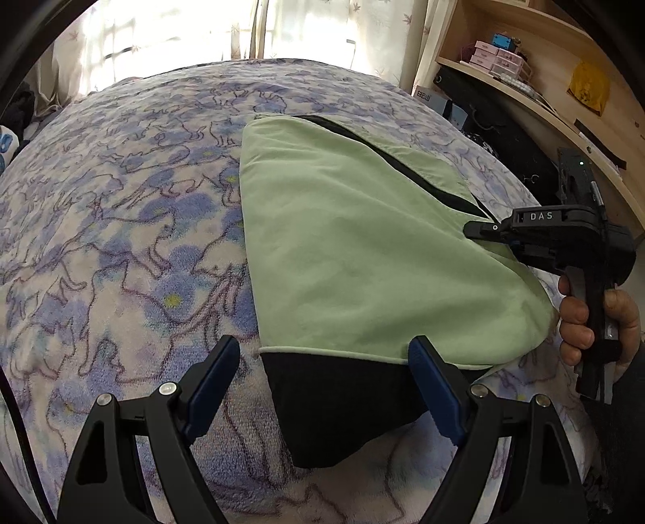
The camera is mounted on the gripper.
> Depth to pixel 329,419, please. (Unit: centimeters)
10.2 cm
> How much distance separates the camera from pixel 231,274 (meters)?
0.181 m
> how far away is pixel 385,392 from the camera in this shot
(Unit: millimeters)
111 mm
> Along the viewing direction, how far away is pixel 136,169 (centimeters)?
24.2 cm
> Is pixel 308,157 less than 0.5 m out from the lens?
yep
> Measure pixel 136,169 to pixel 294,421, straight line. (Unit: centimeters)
34.4 cm
